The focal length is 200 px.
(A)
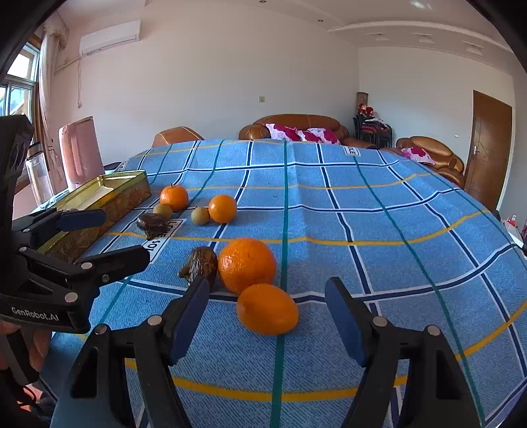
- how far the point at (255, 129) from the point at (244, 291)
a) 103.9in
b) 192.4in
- a
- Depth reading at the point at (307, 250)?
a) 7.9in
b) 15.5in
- a
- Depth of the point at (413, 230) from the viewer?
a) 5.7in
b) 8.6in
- b
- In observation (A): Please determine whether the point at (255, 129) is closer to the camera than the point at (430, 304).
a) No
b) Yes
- a
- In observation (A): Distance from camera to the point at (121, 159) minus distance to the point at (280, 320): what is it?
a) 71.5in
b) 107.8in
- a
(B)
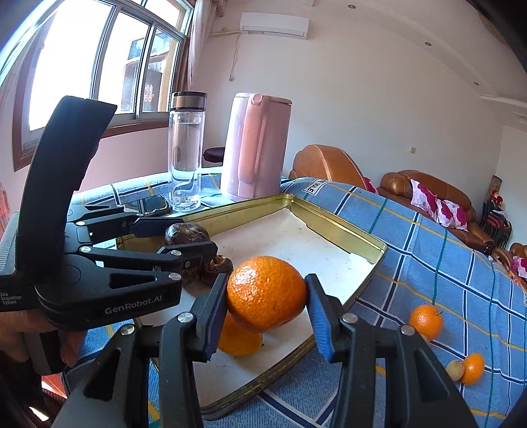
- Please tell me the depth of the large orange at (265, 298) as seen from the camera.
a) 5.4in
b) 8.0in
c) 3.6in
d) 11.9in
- c
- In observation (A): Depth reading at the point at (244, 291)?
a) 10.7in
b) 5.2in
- b
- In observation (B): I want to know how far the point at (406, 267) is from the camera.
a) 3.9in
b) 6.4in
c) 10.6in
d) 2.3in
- c
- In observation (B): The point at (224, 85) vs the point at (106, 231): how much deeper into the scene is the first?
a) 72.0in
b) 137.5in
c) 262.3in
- a
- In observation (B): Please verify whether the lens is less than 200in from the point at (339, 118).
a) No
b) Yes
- b
